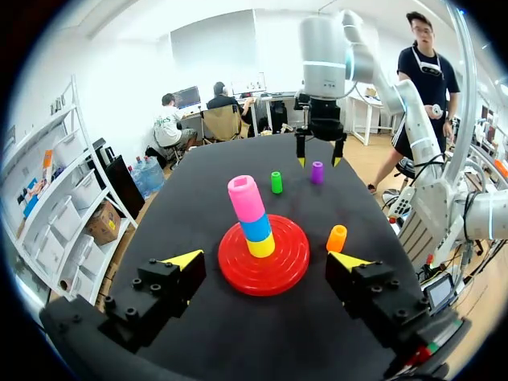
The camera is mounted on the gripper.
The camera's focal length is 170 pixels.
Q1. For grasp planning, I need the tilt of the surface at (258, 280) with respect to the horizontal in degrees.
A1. about 4 deg

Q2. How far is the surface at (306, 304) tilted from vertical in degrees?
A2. about 90 deg

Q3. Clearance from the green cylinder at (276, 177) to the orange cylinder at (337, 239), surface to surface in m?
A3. about 0.20m

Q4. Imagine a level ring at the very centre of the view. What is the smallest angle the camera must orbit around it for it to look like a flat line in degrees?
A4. about 37 deg

